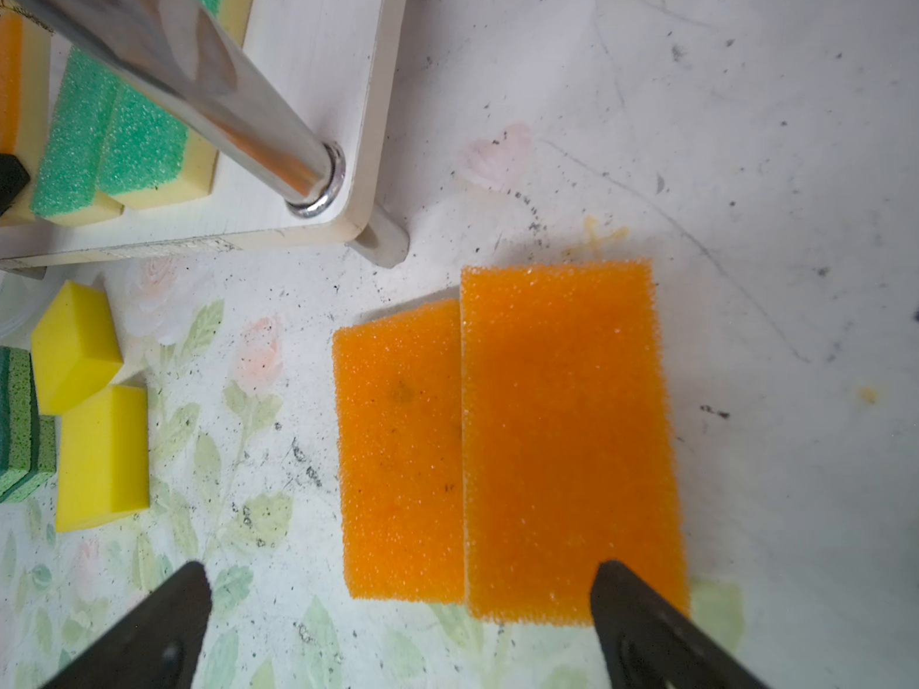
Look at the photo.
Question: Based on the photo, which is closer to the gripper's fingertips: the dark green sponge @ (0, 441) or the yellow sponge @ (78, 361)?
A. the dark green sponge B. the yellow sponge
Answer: B

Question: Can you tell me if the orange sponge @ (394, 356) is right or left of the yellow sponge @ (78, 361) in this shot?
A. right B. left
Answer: A

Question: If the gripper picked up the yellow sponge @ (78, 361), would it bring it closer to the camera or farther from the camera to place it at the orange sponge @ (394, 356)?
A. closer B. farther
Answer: A

